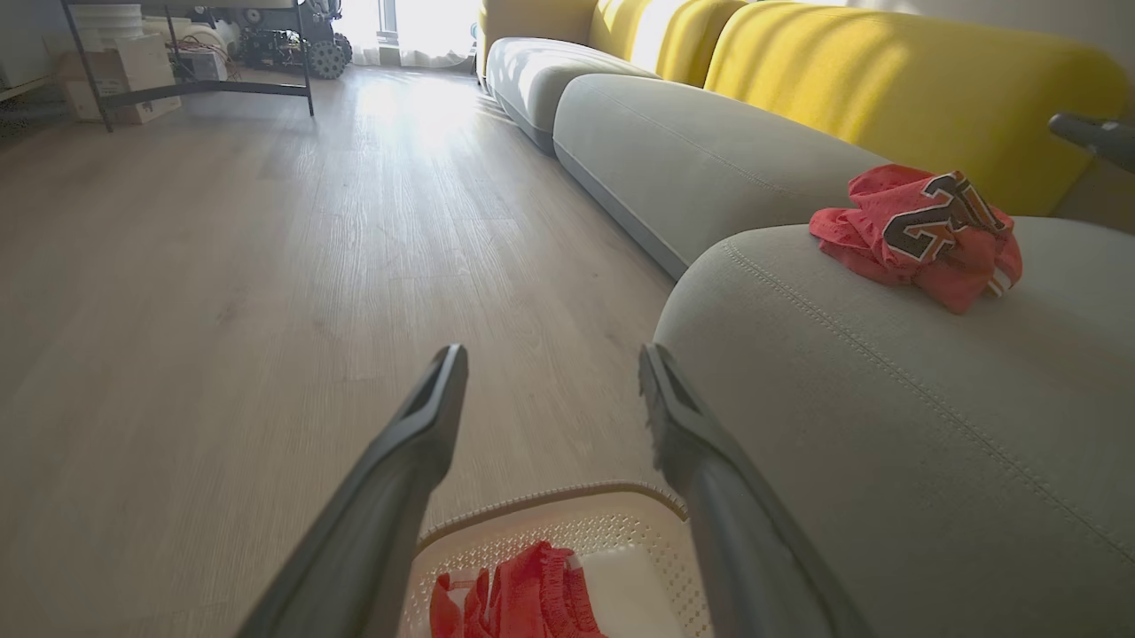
How wide is the red cloth located at [924, 236] where the fingers would close on it, in cm?
Answer:
10.9 centimeters.
Find the distance between the red cloth located at [924, 236] and the camera. Report lengths in cm.
Answer:
40.7 centimeters.
Depth of the basket located at [616, 521] from the viewer, in cm?
Answer:
47.2 centimeters.
